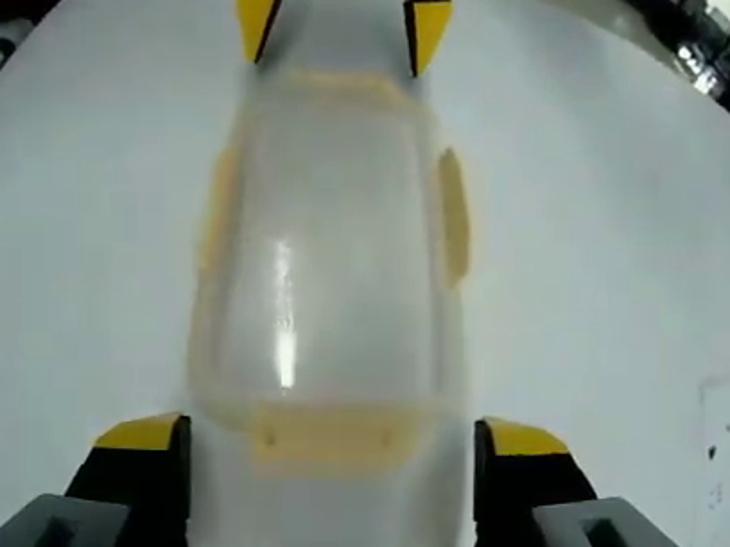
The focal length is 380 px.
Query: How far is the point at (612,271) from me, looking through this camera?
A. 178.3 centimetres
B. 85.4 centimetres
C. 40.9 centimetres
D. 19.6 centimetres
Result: D
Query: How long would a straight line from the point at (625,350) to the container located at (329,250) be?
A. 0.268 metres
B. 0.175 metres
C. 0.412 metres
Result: B
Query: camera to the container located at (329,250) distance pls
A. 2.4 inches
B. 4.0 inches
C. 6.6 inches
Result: C
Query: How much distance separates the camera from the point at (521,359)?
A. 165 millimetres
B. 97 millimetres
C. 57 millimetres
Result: A
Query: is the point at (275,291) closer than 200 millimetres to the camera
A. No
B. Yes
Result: B
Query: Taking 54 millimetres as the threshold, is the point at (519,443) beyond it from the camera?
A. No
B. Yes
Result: B
